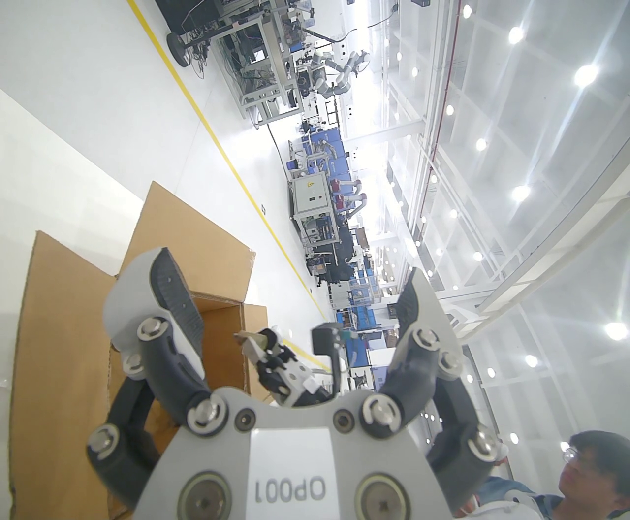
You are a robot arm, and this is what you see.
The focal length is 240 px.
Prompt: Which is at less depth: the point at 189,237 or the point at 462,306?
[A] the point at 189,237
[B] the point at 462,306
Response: [A] the point at 189,237

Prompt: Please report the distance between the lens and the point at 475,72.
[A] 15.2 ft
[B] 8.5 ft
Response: [A] 15.2 ft

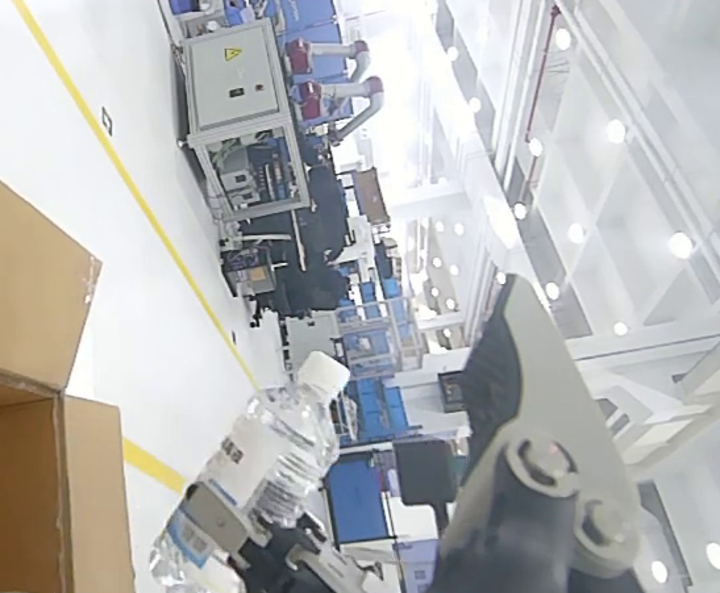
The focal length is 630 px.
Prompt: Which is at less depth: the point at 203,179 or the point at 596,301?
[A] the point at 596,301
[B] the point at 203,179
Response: [B] the point at 203,179

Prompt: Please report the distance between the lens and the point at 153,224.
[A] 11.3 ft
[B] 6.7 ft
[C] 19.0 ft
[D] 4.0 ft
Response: [A] 11.3 ft

